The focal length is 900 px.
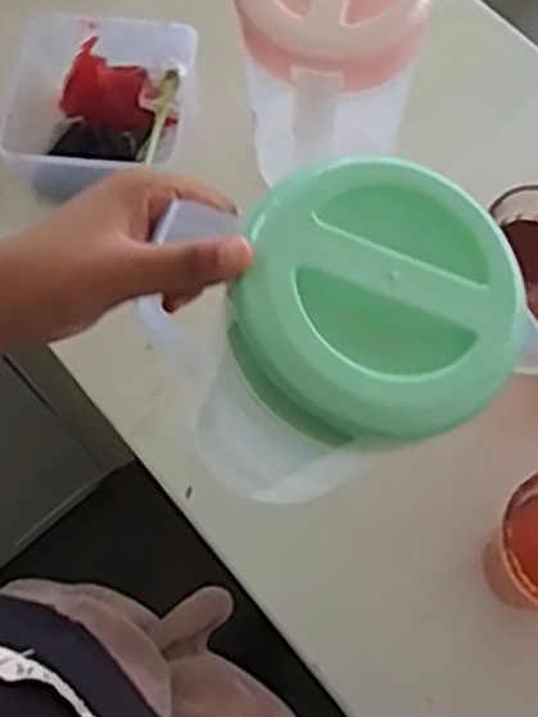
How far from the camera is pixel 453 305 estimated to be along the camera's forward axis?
1.226ft

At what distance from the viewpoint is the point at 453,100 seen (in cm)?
81.4

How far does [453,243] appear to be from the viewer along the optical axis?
38.0 centimetres

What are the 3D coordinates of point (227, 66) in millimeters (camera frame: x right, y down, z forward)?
(-40, -277, 825)

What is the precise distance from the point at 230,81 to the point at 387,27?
322mm

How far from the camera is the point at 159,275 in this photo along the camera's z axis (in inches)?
14.88

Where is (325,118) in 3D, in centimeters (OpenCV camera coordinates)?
(3.6, -15.4, 56.0)

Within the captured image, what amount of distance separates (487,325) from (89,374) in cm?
39.9

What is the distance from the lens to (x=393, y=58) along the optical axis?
0.544 metres

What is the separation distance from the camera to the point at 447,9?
798 mm

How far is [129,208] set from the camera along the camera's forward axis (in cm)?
39.1

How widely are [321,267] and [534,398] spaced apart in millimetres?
355

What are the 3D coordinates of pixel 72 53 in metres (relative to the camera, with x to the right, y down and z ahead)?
(-0.165, -0.255, 0.731)

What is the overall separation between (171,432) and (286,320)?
0.352 meters

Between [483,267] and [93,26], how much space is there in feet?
1.500

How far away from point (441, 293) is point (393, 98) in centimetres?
32.6

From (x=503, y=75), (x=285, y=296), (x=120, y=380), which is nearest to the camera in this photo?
(x=285, y=296)

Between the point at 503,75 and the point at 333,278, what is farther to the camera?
the point at 503,75

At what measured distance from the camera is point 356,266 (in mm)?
370

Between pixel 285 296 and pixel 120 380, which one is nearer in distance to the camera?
pixel 285 296

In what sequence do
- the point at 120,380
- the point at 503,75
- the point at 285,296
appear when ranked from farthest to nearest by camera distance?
1. the point at 503,75
2. the point at 120,380
3. the point at 285,296

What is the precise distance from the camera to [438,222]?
1.247ft
